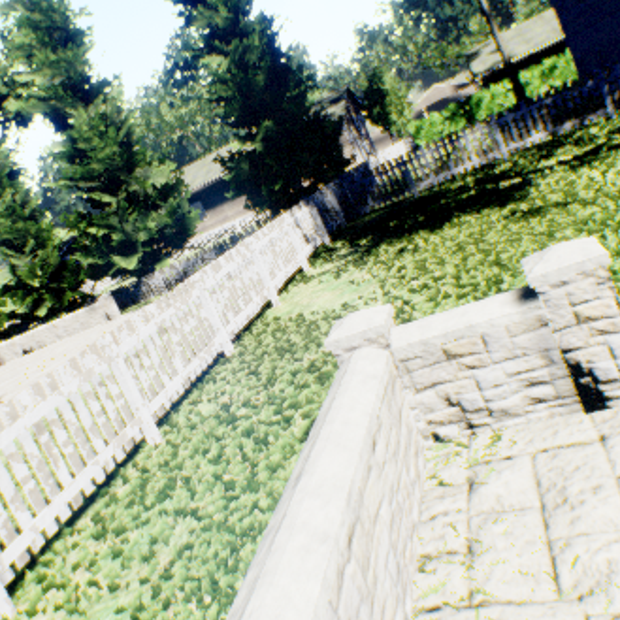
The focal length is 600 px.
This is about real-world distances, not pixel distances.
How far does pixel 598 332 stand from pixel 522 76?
135ft

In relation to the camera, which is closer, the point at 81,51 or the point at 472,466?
the point at 472,466

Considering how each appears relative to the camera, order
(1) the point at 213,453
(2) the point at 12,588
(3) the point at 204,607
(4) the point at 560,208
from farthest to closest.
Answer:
(4) the point at 560,208 > (1) the point at 213,453 > (2) the point at 12,588 > (3) the point at 204,607

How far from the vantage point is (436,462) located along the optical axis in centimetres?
420

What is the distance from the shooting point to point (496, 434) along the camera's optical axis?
425 cm

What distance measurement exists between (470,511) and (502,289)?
13.6 ft

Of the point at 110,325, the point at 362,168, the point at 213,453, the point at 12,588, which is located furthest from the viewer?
the point at 362,168

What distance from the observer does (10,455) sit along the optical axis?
504 cm

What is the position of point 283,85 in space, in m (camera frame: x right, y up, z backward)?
(-1.12, 8.56, -22.72)

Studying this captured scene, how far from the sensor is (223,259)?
1042cm

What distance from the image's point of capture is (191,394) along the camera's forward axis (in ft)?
27.1

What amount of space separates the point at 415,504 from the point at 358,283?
697cm

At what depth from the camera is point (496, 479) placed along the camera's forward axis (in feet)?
12.5

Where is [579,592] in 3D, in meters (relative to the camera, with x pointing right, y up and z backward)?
(1.13, -1.21, -2.83)

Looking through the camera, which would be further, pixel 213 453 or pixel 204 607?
pixel 213 453

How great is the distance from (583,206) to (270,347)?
487 centimetres

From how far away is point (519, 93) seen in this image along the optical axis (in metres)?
37.9

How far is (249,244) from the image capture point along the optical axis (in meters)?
11.5

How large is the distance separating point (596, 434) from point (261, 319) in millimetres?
7642

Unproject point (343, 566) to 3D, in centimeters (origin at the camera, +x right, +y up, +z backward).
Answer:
(12, -103, -251)

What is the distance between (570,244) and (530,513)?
1648 mm

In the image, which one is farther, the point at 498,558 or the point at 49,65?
the point at 49,65

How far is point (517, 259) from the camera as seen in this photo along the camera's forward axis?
8.05 metres
